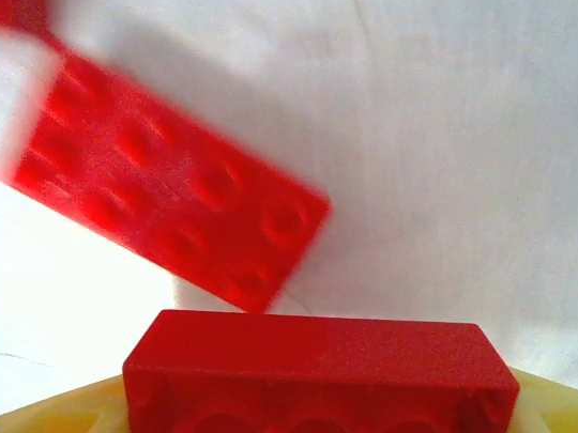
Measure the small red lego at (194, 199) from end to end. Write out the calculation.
Physical span ≈ 5.9 cm
Opposite edges: (40, 117), (301, 256)
Apparent span = √((301 − 40)² + (256 − 117)²) = 296 px
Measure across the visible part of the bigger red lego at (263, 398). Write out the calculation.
Physical span ≈ 6.3 cm
Opposite edges: (127, 398), (515, 398)
Apparent span = 515 − 127 = 388 px
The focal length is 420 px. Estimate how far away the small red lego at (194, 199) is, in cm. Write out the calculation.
Depth = focal length × physical span ÷ apparent span = 420 × 5.9 ÷ 296 = 8.4 cm
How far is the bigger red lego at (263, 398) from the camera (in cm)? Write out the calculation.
Depth = focal length × physical span ÷ apparent span = 420 × 6.3 ÷ 388 = 6.8 cm
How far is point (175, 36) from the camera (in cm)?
9.7
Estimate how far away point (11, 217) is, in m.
0.11
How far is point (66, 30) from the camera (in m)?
0.10
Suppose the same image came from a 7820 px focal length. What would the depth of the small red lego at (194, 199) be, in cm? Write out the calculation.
Depth = focal length × physical span ÷ apparent span = 7820 × 5.9 ÷ 296 = 155.9 cm
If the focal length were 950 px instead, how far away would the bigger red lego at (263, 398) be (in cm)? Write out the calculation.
Depth = focal length × physical span ÷ apparent span = 950 × 6.3 ÷ 388 = 15.4 cm
